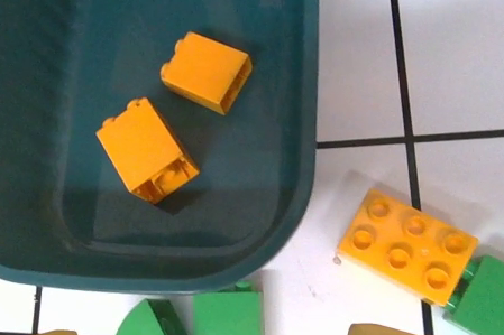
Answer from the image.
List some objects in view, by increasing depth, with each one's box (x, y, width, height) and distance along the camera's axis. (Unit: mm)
orange toy block: [337, 189, 141, 117], 190 mm
orange toy block: [97, 99, 103, 105], 213 mm
orange toy block: [161, 32, 92, 82], 234 mm

